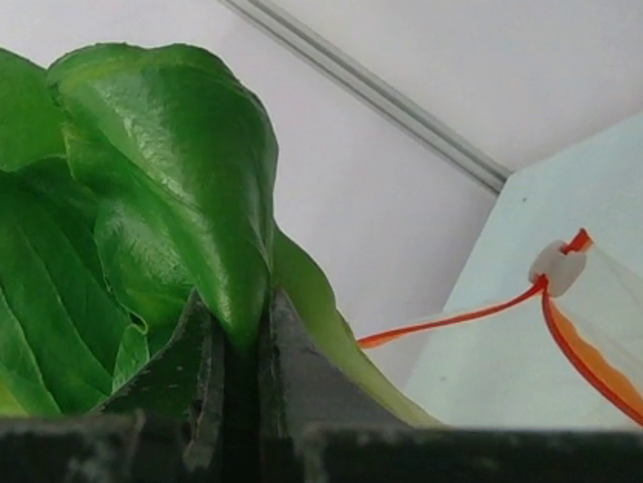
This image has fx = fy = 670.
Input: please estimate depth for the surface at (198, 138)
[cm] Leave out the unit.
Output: 10.8
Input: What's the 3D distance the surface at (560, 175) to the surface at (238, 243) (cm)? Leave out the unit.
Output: 78.5
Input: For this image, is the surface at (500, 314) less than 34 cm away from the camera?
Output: No.
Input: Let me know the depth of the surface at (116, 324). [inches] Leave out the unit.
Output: 5.0
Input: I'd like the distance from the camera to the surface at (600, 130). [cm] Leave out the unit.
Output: 80.0
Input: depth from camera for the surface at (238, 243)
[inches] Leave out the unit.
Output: 4.2
